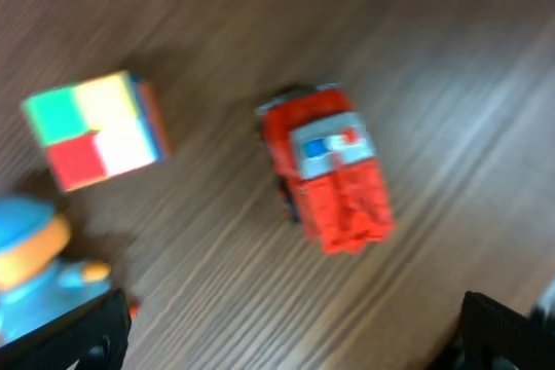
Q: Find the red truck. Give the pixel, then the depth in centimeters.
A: (330, 185), 18.6 cm
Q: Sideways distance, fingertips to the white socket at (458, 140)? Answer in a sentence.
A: This image doesn't seem to have a white socket in it.
